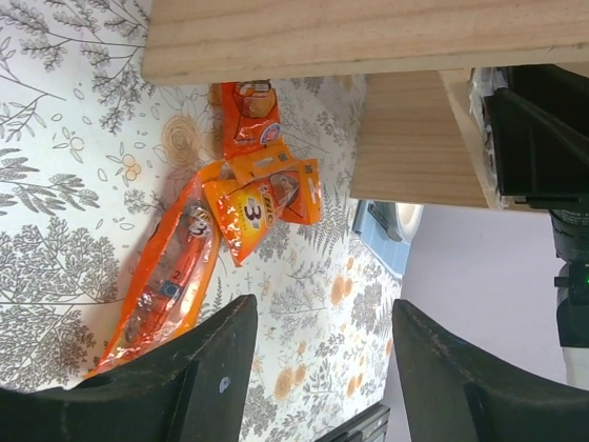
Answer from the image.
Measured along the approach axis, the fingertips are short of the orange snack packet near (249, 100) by 9.5 inches.
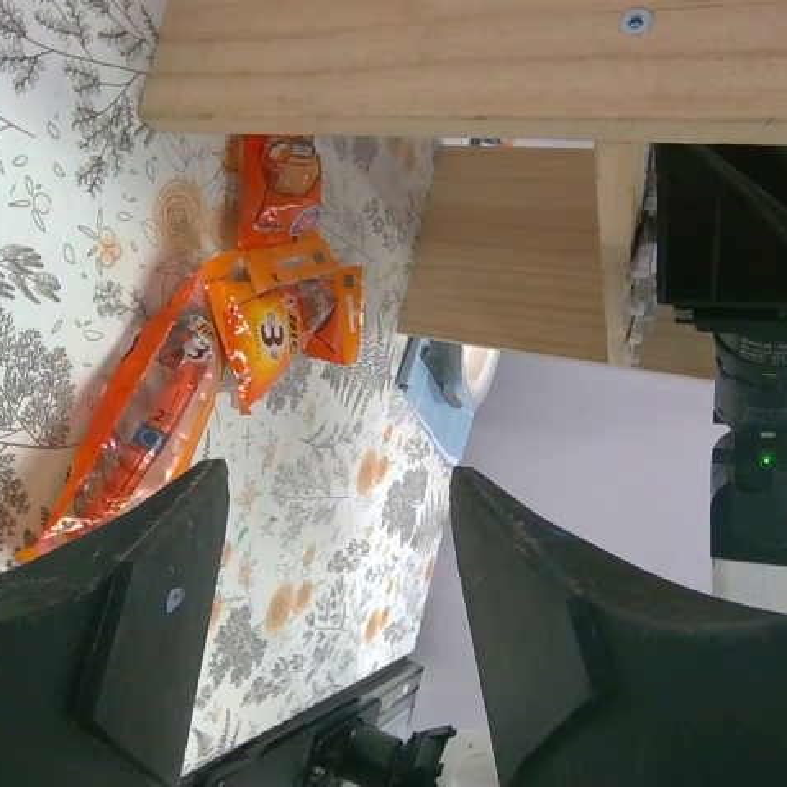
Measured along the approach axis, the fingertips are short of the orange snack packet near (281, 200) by 9.5 inches.
